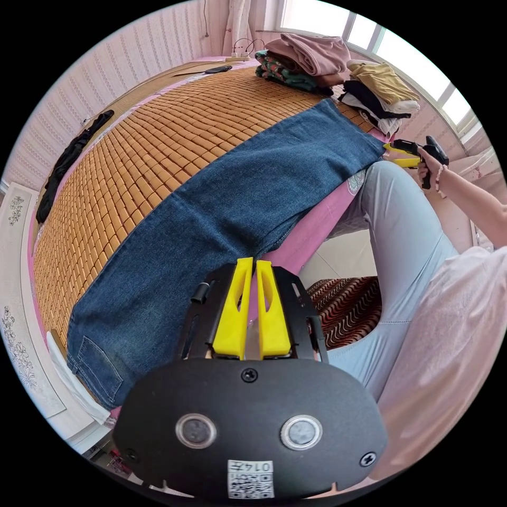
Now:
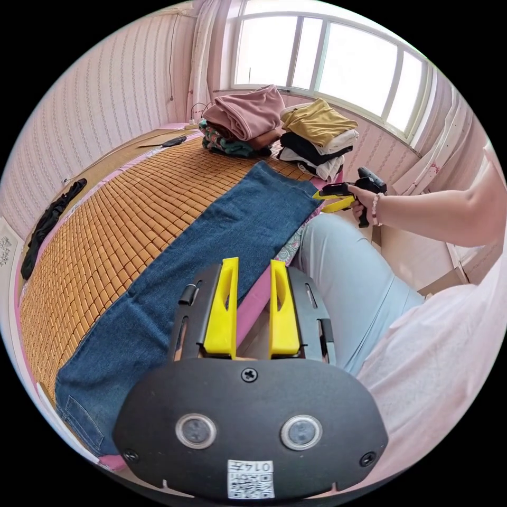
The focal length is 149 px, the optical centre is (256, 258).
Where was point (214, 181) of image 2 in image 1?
[280, 104]
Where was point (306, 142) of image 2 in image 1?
[372, 95]
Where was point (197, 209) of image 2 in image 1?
[267, 123]
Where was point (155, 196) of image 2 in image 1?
[211, 109]
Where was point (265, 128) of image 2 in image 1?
[332, 70]
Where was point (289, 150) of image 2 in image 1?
[352, 96]
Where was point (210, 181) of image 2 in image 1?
[275, 103]
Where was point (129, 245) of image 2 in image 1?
[185, 149]
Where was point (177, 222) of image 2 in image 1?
[246, 130]
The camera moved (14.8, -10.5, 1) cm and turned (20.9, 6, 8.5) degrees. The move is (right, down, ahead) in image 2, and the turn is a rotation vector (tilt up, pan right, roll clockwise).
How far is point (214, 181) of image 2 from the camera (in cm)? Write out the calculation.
Match in image 1: (280, 104)
Lens distortion: too large to triangulate
Depth by eye ~ 59.6 cm
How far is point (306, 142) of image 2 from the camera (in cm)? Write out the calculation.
Match in image 1: (372, 95)
Lens distortion: too large to triangulate
Depth by eye ~ 62.0 cm
